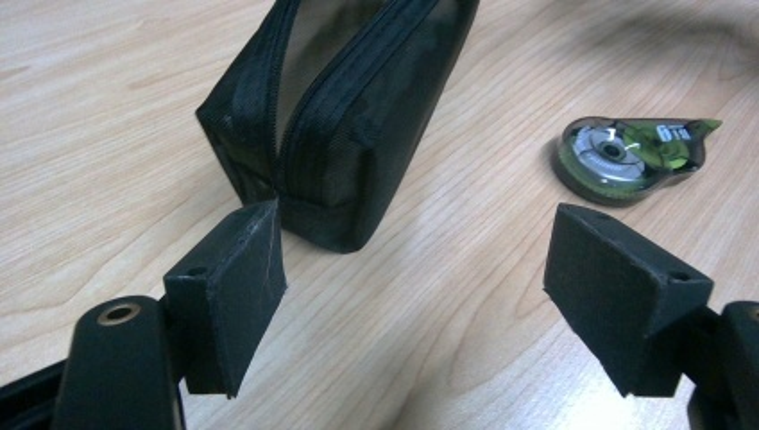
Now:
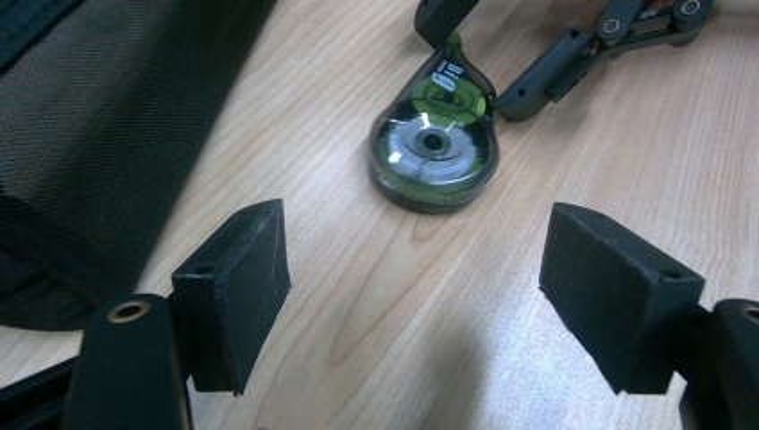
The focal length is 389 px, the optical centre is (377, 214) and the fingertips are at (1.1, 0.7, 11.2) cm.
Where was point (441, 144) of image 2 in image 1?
[618, 154]
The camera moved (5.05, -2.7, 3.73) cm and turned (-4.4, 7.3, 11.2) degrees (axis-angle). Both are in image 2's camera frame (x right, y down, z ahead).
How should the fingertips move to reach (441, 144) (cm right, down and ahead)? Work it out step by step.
Same point in image 1: (618, 154)
Lens distortion: small
Corrected for the turn = (618, 154) rotated by (4.4, -7.3, -11.2) degrees = (540, 89)
Parallax in x = 540 - 441 = 99 px
Pixels from centre = 540 - 377 = 163 px
Depth = (focal length * move right - pixels from centre * move ahead) / parallax = (389 * 5.05 - 163 * 3.73) / 99 = (1964.45 - 607.99) / 99 = 1356.46 / 99 = 13.7 cm
Right of the camera = (x - centre x) * depth / focal length = (441 - 377) * 13.7 / 389 = 2.3 cm
Down from the camera = (y - centre y) * depth / focal length = (144 - 214) * 13.7 / 389 = -2.5 cm
Offset = (right, down, depth) - fingertips = (2.3, -2.5, 13.7) - (1.1, 0.7, 11.2) = (1.2, -3.2, 2.5) cm
Between the fingers? no
